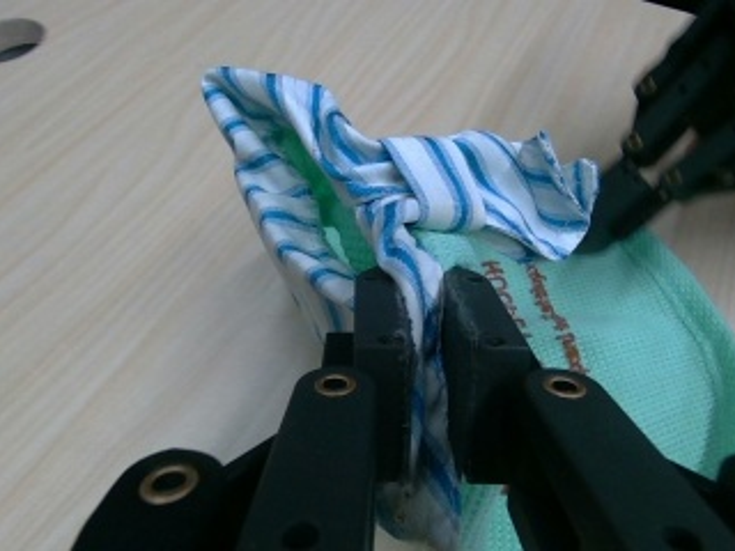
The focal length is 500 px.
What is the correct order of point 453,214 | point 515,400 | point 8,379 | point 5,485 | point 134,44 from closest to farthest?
point 515,400
point 453,214
point 5,485
point 8,379
point 134,44

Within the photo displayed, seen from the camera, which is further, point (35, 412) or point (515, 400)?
point (35, 412)

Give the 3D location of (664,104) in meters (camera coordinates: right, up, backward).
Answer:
(0.112, 0.065, -0.185)

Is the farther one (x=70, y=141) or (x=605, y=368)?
(x=70, y=141)

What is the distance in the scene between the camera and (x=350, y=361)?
0.09 meters

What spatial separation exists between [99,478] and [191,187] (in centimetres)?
13.9

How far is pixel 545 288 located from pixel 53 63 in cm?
31.6

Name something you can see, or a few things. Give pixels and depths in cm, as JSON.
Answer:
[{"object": "mint green garment", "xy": [625, 334], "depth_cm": 20.6}, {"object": "blue-striped white cloth", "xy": [405, 189], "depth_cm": 10.0}]

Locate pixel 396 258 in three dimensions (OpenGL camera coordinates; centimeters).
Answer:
(0.5, 0.3, -9.4)

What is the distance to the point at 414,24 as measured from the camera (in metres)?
0.33

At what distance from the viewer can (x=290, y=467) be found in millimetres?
56

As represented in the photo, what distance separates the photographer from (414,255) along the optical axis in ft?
0.31

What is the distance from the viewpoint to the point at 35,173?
0.849ft

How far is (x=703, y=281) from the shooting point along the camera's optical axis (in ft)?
0.72

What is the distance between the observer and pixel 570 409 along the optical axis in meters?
0.07

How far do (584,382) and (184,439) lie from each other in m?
0.16

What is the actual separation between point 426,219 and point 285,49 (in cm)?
26.0

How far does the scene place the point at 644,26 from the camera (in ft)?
1.07
